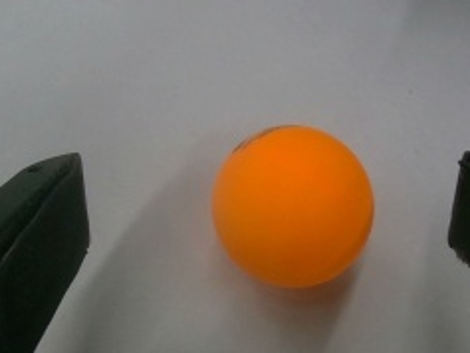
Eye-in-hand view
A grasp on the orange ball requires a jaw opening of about 3.8 centimetres.
